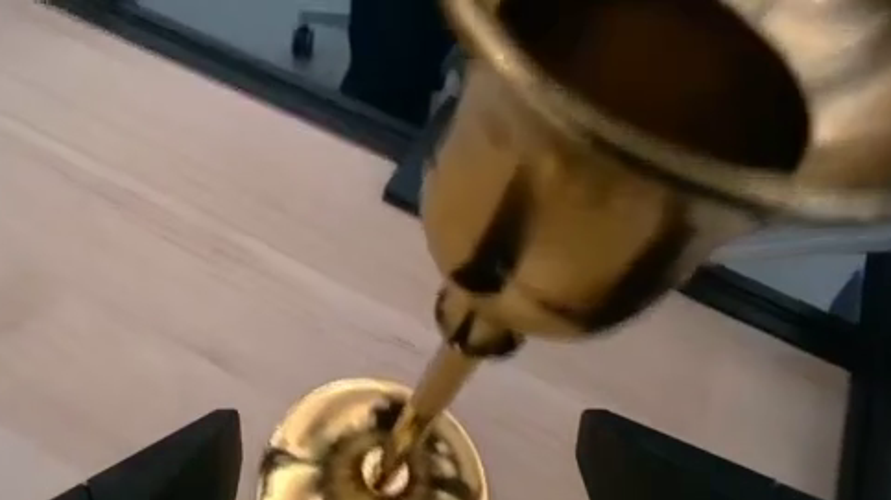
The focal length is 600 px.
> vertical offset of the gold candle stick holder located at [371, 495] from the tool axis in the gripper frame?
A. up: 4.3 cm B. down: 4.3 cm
B. down: 4.3 cm
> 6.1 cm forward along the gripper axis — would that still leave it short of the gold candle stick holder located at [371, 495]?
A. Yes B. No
B. No
